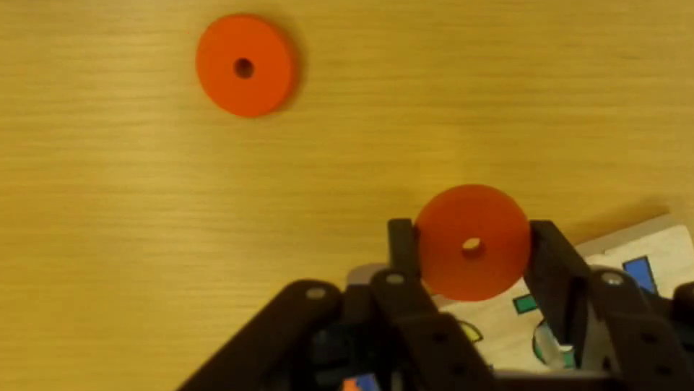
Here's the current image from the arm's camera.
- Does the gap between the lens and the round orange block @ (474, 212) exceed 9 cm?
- Yes.
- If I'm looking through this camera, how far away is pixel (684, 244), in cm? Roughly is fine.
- It's roughly 20 cm from the lens.
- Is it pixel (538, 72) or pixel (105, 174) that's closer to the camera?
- Pixel (538, 72) is closer.
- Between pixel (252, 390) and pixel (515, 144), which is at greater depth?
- Pixel (515, 144) is more distant.
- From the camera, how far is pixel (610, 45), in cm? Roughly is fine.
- I'd say 18 cm.
